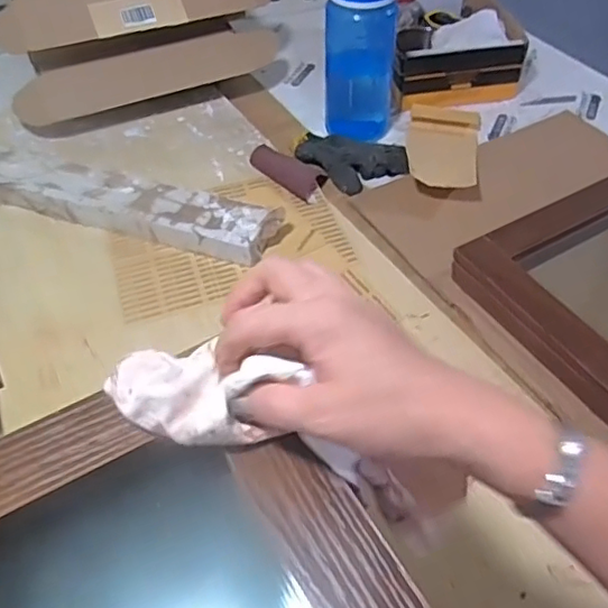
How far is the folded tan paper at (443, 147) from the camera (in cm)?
92.9
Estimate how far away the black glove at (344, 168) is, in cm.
92.2
